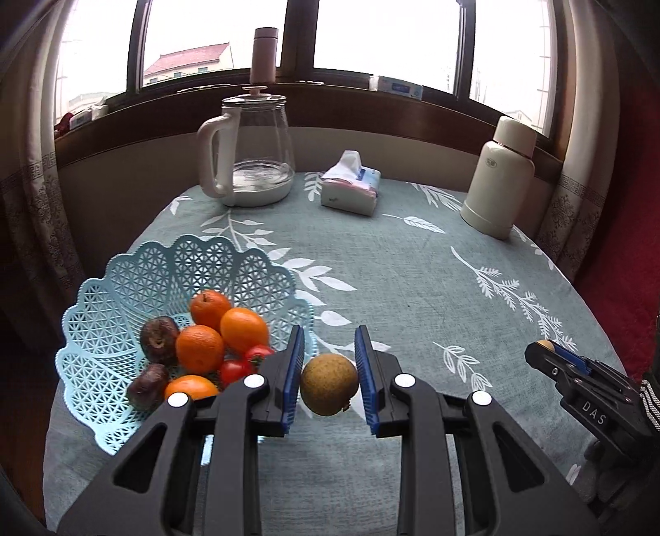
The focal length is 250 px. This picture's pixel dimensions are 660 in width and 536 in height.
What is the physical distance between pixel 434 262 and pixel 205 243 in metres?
0.292

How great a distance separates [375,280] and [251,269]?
0.145 m

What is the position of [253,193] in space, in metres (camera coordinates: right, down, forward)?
(-0.125, -0.130, 0.402)

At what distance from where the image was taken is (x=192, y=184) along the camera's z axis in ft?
1.951

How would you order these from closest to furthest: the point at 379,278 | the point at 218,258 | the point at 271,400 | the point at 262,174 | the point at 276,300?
the point at 271,400
the point at 276,300
the point at 218,258
the point at 379,278
the point at 262,174

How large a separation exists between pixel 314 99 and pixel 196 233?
438mm

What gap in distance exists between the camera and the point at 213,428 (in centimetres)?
6.2

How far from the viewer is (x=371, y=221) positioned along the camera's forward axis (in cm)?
40.2

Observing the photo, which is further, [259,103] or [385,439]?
[259,103]

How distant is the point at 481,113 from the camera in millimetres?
624

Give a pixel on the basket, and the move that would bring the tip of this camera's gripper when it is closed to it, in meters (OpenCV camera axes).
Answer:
[124,289], offset (-0.198, -0.016, 0.059)

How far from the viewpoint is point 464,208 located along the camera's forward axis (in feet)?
1.563

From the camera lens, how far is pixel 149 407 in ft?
0.402

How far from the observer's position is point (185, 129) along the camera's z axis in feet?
1.651

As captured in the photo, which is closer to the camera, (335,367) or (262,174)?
(335,367)

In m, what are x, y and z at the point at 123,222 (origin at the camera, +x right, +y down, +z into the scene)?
(-0.655, -0.152, 0.612)

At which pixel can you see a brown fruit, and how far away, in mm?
[329, 384], 93 mm

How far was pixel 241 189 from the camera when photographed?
39.8 cm

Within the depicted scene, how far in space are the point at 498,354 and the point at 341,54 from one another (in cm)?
83.4
